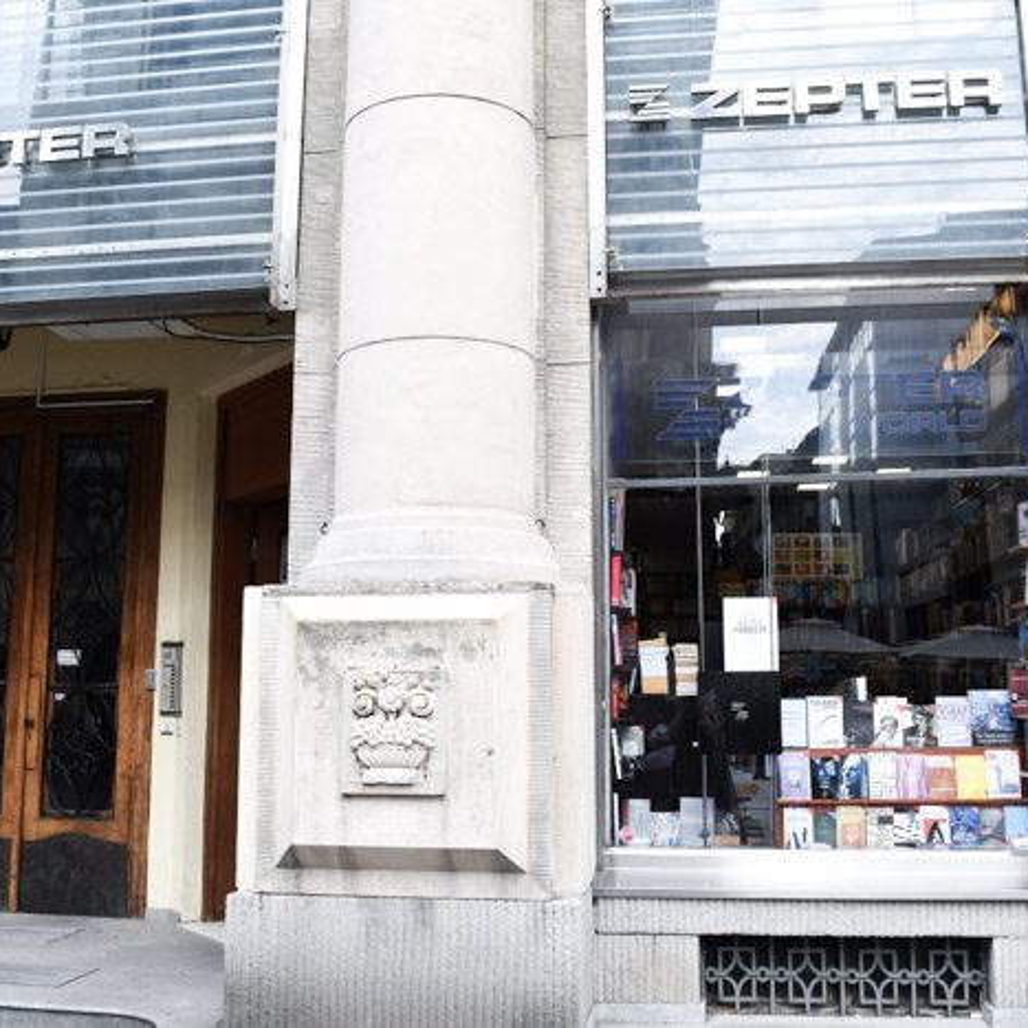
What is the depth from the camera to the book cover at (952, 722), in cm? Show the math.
Edges: (952, 696), (952, 747)
Actual span parallel to the image plane ≈ 26.9 cm
Apparent span = 747 − 696 = 51 px
Focal length ≈ 1170 px
Distance = focal length × actual span / apparent span = 1170 × 26.9 / 51 = 617.1 cm
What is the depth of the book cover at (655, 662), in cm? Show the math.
Edges: (654, 638), (653, 695)
Actual span parallel to the image plane ≈ 30.0 cm
Apparent span = √((654 − 653)² + (695 − 638)²) = 57 px
Distance = focal length × actual span / apparent span = 1170 × 30.0 / 57 = 615.8 cm
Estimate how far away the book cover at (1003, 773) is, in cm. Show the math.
Edges: (1004, 748), (1004, 799)
Actual span parallel to the image plane ≈ 26.0 cm
Apparent span = 799 − 748 = 51 px
Distance = focal length × actual span / apparent span = 1170 × 26.0 / 51 = 596.5 cm
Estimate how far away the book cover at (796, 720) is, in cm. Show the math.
Edges: (793, 697), (795, 749)
Actual span parallel to the image plane ≈ 27.0 cm
Apparent span = √((795 − 793)² + (749 − 697)²) = 52 px
Distance = focal length × actual span / apparent span = 1170 × 27.0 / 52 = 607.5 cm
